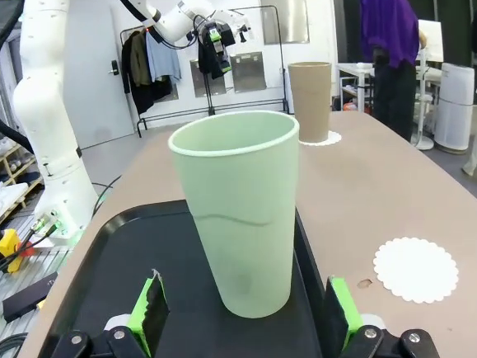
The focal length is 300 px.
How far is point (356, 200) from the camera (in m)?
0.388
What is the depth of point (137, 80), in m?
3.338
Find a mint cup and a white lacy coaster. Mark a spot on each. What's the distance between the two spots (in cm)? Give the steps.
Mint cup: at (235, 158), depth ≈ 15.6 cm
White lacy coaster: at (414, 268), depth ≈ 26.6 cm
Offset across the image ≈ 20.1 cm
Depth offset = 26.6 − 15.6 = 11.0 cm
Distance = √(offset across the image² + depth offset²) = √(20.1² + 11.0²) = 22.9 cm
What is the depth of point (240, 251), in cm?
19.8
